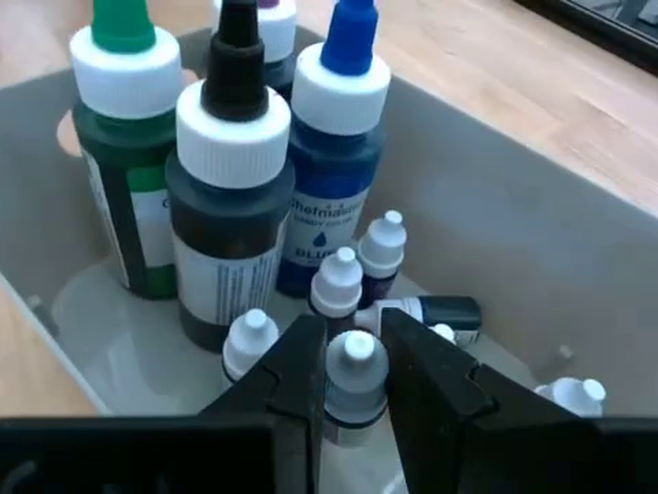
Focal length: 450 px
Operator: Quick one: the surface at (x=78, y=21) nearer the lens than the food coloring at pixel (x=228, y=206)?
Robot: nope
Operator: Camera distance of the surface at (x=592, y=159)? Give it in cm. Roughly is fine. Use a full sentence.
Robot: The z-distance from the camera to the surface at (x=592, y=159) is 30cm.
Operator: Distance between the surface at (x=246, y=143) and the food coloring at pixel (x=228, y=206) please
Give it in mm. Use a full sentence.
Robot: As the crow flies, the surface at (x=246, y=143) to the food coloring at pixel (x=228, y=206) is 18mm.
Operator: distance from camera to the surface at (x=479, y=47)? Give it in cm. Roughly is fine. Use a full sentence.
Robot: In this image, the depth of the surface at (x=479, y=47) is roughly 39cm.
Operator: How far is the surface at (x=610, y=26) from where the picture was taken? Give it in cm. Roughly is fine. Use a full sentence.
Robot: The camera is separated from the surface at (x=610, y=26) by 43cm.
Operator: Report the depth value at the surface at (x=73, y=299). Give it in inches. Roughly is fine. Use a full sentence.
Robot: The surface at (x=73, y=299) appears at a camera distance of 7in.
